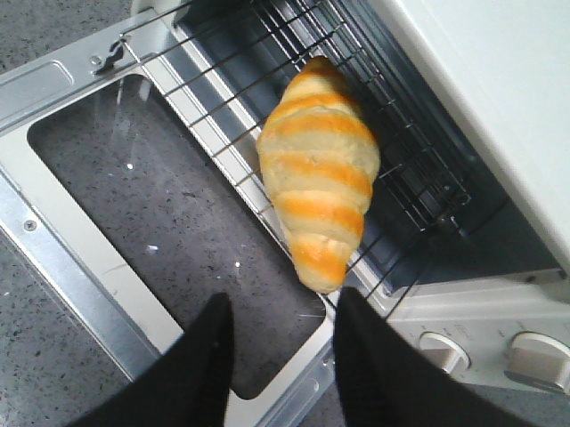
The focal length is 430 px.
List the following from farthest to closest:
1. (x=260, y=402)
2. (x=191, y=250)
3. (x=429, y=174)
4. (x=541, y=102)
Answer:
(x=429, y=174), (x=191, y=250), (x=260, y=402), (x=541, y=102)

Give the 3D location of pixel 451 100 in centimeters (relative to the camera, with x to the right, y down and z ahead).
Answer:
(7.4, -4.7, 19.8)

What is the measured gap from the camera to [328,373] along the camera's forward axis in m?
0.308

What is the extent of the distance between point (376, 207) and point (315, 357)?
0.133m

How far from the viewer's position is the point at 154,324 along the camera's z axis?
264mm

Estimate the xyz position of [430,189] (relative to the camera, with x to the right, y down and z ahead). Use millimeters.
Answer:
(128, -14, 395)

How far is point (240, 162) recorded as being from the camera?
1.030ft

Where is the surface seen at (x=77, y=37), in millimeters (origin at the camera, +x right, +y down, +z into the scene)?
(-156, -124, 327)

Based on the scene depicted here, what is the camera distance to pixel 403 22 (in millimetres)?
188

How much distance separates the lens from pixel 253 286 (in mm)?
336

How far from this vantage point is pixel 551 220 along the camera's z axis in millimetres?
200

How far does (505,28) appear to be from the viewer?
22.5cm

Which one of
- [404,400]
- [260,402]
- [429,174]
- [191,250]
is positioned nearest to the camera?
[404,400]

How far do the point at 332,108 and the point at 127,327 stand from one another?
0.177 m

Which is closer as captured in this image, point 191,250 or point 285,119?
point 285,119

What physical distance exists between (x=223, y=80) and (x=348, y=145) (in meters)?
0.126

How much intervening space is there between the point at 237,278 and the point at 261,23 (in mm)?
209

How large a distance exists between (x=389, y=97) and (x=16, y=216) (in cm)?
30.6

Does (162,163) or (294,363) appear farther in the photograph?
(162,163)

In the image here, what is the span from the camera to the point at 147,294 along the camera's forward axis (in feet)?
0.877

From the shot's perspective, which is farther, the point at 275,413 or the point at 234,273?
the point at 234,273

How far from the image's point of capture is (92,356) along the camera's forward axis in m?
0.275

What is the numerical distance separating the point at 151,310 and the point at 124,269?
0.030 metres
